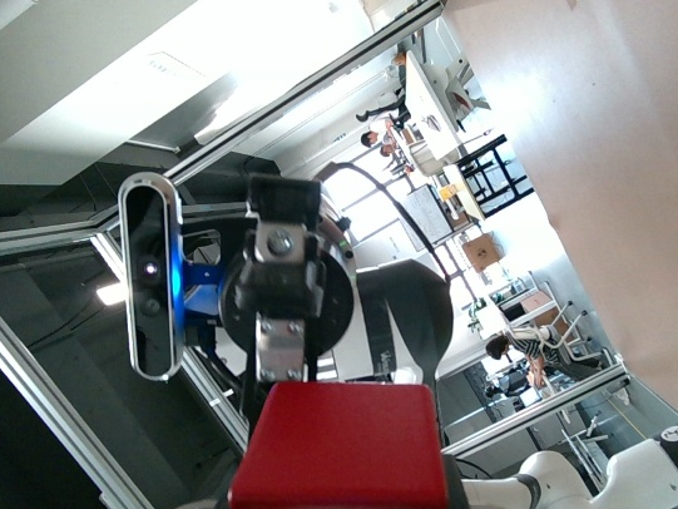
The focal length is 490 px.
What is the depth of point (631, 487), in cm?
77.7
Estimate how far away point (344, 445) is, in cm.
12.4
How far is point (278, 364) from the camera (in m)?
0.193
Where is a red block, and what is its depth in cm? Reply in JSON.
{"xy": [340, 492], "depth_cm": 10.9}
